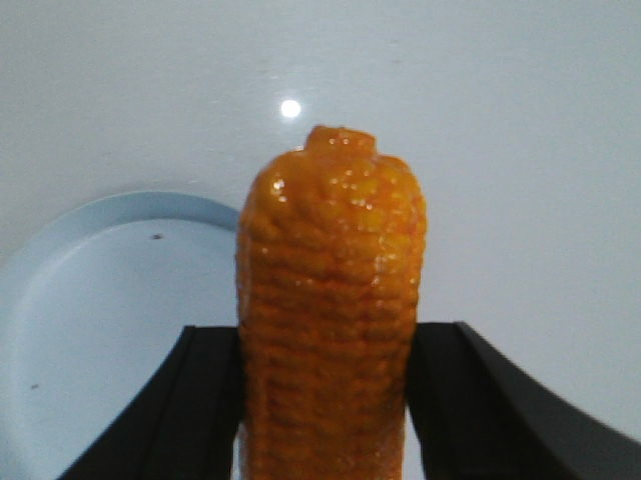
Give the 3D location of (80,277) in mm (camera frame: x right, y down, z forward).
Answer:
(-127, 26, 266)

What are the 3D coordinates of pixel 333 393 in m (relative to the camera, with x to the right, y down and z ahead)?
(0.003, 0.033, 0.099)

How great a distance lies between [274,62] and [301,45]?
0.021 metres

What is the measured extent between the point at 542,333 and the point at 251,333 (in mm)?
225

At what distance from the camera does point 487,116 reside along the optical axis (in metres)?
0.304

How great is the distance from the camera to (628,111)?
1.020 ft

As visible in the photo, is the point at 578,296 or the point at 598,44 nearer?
the point at 578,296

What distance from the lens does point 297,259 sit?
0.307 ft

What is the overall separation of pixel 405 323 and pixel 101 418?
8.23 inches

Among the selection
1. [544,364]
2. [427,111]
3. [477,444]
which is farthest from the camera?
[427,111]

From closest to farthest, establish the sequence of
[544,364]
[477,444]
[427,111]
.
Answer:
[477,444]
[544,364]
[427,111]

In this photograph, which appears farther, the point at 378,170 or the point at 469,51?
the point at 469,51

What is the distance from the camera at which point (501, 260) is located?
28.4 cm

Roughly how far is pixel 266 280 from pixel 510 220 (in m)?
0.229

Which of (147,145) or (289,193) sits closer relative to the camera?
(289,193)

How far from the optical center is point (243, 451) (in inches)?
4.42

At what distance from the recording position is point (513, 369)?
0.300 ft

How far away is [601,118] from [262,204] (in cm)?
29.0

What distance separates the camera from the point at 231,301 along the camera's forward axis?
0.268m

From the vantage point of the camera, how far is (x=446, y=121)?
0.301m

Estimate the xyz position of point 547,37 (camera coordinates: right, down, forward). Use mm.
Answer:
(148, -123, 320)

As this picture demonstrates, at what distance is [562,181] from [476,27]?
0.112 meters

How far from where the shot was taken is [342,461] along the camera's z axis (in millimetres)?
102
